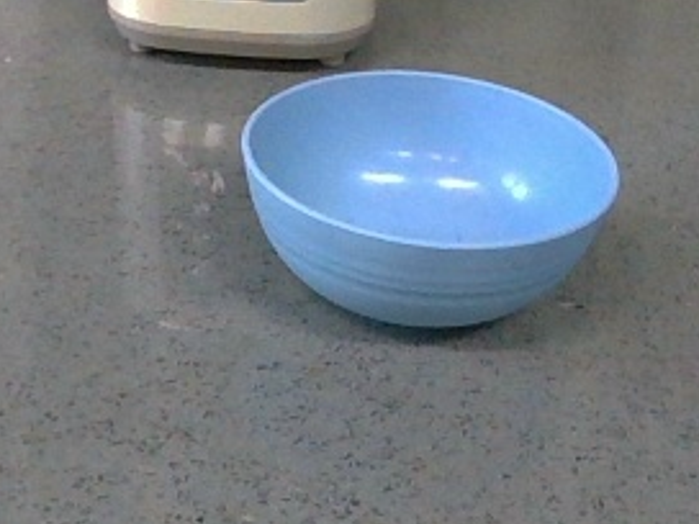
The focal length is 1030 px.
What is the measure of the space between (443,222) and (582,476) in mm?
145

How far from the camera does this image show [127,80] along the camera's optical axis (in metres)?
0.56

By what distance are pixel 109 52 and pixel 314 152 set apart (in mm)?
223

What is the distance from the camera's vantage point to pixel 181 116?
0.52 meters

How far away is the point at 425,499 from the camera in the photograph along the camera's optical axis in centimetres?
30.3

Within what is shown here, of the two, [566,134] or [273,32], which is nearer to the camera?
[566,134]

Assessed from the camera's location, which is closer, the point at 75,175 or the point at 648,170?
the point at 75,175

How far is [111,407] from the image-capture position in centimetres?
32.7

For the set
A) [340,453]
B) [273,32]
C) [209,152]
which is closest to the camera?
[340,453]

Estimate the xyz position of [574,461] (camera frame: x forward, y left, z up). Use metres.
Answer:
(0.322, -0.069, -0.061)

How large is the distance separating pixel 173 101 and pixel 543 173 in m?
0.21

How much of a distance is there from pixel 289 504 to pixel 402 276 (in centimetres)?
8.3

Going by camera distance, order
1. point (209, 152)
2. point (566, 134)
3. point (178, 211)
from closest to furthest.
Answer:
point (566, 134), point (178, 211), point (209, 152)

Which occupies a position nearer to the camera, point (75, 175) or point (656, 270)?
point (656, 270)

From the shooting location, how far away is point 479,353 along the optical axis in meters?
0.37

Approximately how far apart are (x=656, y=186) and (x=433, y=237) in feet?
0.42

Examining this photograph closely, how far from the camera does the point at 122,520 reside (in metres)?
0.29

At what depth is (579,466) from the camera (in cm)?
32.1

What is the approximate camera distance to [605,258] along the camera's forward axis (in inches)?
16.99

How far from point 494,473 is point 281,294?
0.12 m

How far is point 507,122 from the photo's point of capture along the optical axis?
0.43 meters

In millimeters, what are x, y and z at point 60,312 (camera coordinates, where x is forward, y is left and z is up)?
(369, 106, -18)

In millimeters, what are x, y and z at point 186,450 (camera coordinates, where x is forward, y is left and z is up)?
(313, 50, -58)
